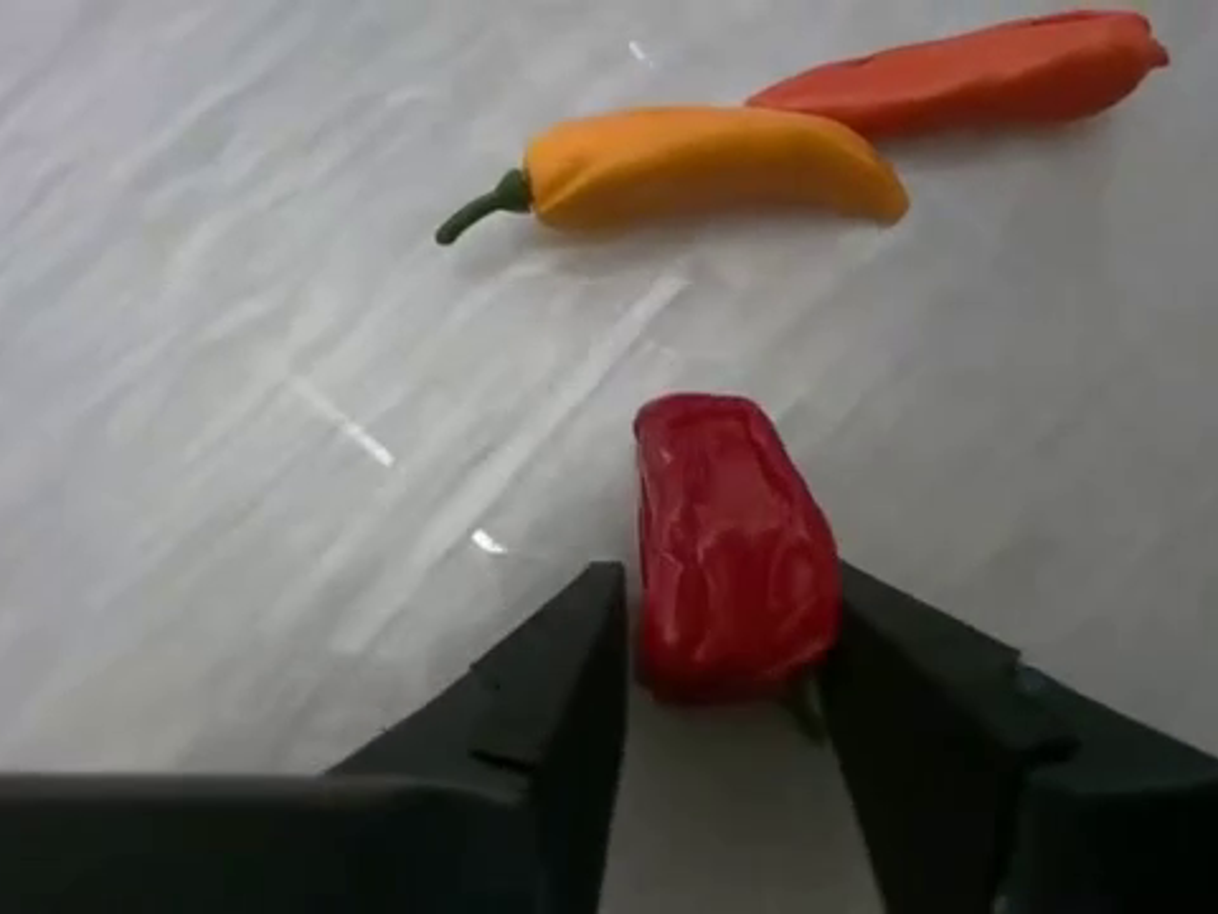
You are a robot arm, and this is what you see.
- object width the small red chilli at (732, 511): 0.02 metres
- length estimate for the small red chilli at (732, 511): 0.03 metres
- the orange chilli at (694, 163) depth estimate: 0.11 metres
